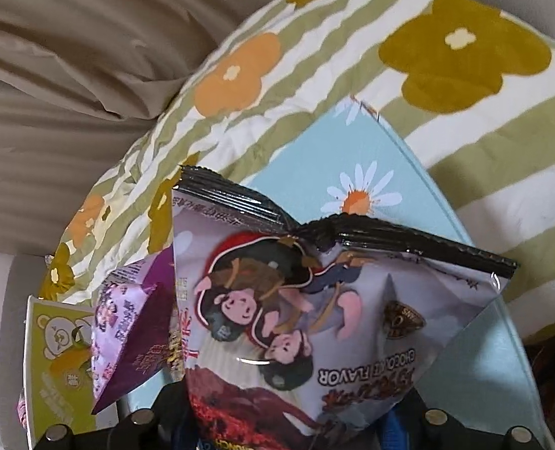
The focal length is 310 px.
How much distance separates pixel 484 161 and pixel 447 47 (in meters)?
0.202

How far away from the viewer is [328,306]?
2.79 inches

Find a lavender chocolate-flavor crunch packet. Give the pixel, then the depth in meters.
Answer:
(311, 328), 0.070 meters

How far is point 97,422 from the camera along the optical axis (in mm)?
246

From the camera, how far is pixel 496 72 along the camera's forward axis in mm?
294

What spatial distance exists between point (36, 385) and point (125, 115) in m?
1.040

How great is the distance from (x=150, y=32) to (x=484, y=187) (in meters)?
1.131

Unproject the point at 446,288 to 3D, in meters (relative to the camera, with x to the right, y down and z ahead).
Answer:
(0.042, 0.014, 0.066)

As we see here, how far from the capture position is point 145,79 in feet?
3.285

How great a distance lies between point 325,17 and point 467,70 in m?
0.392

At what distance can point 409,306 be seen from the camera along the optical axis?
67 millimetres

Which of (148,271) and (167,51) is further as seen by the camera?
(167,51)

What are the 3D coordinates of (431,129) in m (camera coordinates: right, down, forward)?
(0.200, -0.134, 0.356)

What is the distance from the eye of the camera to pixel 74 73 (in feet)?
2.582

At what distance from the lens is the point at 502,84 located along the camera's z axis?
0.941 feet

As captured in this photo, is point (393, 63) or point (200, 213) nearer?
point (200, 213)

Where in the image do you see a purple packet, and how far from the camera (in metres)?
(130, 338), 0.178 metres

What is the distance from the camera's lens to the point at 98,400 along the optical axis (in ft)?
0.612

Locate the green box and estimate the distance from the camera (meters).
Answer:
[55, 363], 0.253 meters
